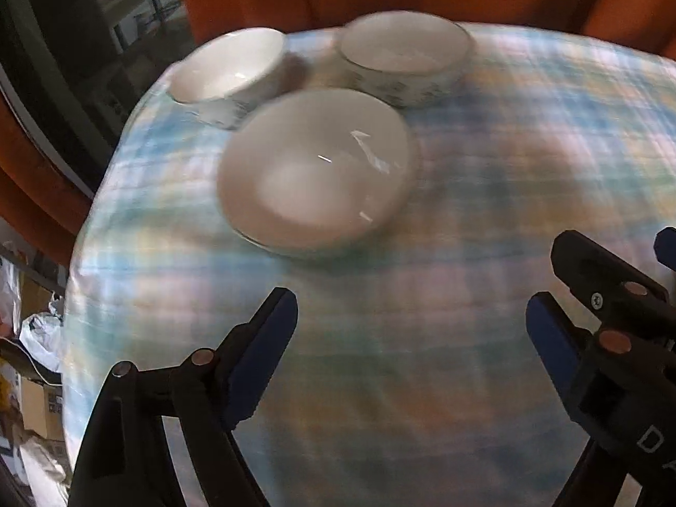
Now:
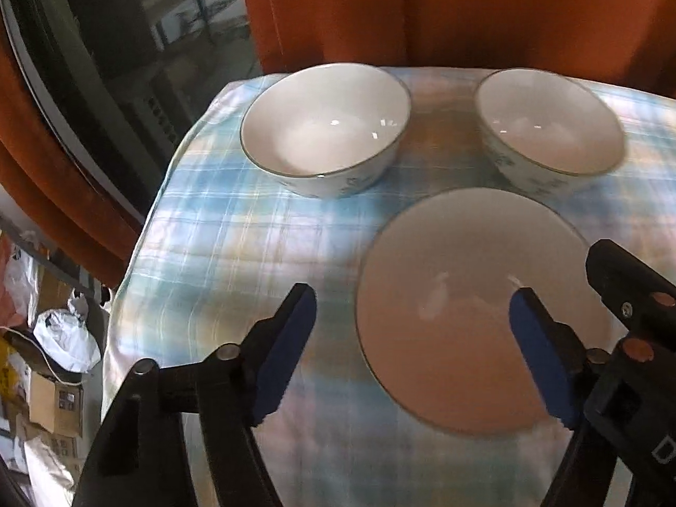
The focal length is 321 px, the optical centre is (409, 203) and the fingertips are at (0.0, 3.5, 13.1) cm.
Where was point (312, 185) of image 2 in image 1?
[213, 111]
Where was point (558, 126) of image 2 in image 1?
[418, 53]
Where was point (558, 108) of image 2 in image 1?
[418, 38]
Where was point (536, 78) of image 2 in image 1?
[397, 18]
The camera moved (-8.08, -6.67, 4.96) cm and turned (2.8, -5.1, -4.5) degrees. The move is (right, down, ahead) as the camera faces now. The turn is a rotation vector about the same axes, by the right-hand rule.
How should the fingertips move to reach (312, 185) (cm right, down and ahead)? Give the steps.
Match in image 1: (213, 111)
Lens distortion: too large to triangulate
Depth: about 18.8 cm
Right of the camera: about -5.9 cm
Down from the camera: about -1.1 cm
Offset = (right, down, depth) - fingertips = (-5.9, -1.1, 18.8) - (0.0, 3.5, 13.1) = (-5.9, -4.6, 5.7) cm
Between the fingers? no
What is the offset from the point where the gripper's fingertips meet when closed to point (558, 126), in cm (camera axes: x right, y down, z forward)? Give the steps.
Match in image 1: (418, 53)
Lens distortion: too large to triangulate
Depth: about 25.9 cm
Right of the camera: about 13.2 cm
Down from the camera: about -6.9 cm
Offset = (right, down, depth) - fingertips = (13.2, -6.9, 25.9) - (0.0, 3.5, 13.1) = (13.2, -10.4, 12.8) cm
Between the fingers? no
